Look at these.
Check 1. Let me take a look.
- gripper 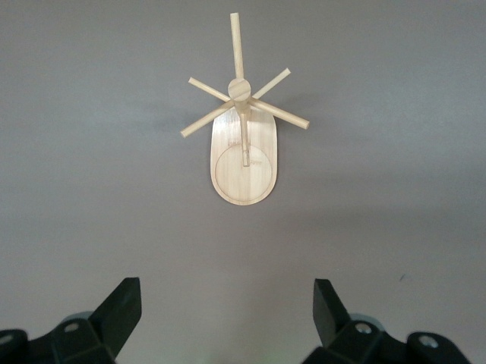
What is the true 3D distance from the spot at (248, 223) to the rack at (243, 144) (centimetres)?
Estimated: 24.0 cm.
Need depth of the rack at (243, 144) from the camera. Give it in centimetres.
Close to 44.3 cm.
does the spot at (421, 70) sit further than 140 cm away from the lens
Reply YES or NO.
NO
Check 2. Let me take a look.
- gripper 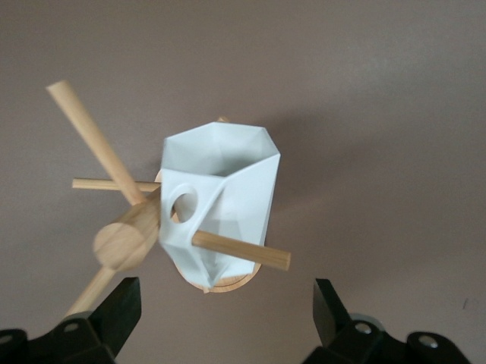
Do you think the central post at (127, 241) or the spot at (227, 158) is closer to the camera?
The central post at (127, 241) is closer.
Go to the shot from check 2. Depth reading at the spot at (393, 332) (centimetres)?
About 48.7 cm.
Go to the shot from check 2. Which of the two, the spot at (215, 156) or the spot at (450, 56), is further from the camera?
The spot at (450, 56) is farther.
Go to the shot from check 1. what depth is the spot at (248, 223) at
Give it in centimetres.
Roughly 63.5 cm.
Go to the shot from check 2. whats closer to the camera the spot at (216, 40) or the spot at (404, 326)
the spot at (216, 40)
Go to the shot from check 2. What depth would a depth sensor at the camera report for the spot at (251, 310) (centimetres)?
The spot at (251, 310) sits about 46.7 cm away.
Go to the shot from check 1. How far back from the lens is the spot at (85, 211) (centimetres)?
The spot at (85, 211) sits about 63.7 cm away.
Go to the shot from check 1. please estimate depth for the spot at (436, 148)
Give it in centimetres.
Maybe 60.6 cm.
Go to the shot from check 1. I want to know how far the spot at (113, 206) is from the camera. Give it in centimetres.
Roughly 63.4 cm.
